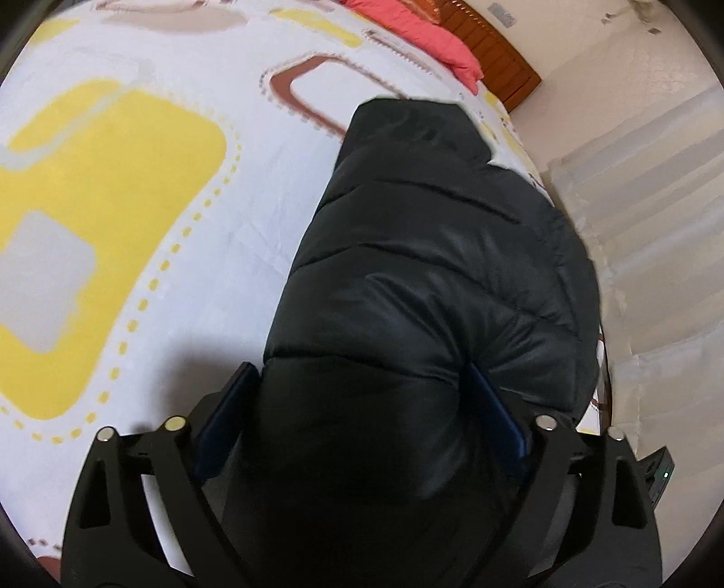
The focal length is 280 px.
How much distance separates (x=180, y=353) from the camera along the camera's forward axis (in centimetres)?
10.9

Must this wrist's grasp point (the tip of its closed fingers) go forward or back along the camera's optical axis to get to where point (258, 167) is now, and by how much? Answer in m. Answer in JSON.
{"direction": "forward", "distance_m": 0.038}

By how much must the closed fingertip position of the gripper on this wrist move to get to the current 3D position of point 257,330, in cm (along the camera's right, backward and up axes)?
(-5.3, -0.5, 1.6)

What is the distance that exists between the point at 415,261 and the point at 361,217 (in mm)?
33

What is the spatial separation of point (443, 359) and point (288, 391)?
60 millimetres

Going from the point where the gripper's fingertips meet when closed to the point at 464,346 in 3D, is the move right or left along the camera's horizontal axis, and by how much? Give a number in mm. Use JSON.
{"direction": "right", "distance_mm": 44}

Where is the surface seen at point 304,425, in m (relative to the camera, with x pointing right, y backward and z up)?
(-0.019, -0.085, -0.044)

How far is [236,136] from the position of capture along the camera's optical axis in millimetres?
166

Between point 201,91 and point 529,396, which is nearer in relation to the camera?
point 529,396

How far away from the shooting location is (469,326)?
110 millimetres

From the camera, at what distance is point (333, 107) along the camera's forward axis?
0.249 meters

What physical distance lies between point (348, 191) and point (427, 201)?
4.2 centimetres

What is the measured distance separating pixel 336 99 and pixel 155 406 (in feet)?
1.070

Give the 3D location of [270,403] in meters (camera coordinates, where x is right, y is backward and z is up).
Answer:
(-0.034, -0.095, -0.041)

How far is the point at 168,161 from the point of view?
12.9 cm

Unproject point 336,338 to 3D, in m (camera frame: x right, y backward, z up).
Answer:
(-0.009, -0.098, -0.016)

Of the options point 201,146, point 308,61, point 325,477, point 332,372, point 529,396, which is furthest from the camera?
point 308,61

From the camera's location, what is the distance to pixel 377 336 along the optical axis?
9.8 centimetres

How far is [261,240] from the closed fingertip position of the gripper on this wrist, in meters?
0.091

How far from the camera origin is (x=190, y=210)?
0.133 metres

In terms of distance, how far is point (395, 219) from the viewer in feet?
0.391

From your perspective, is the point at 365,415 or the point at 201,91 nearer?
the point at 365,415

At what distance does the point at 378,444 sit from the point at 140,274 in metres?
0.132

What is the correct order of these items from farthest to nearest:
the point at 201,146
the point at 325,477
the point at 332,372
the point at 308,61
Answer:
the point at 308,61 > the point at 201,146 > the point at 332,372 > the point at 325,477

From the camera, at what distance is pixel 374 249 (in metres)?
0.111

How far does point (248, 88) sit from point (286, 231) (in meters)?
0.162

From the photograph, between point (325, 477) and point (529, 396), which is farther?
point (529, 396)
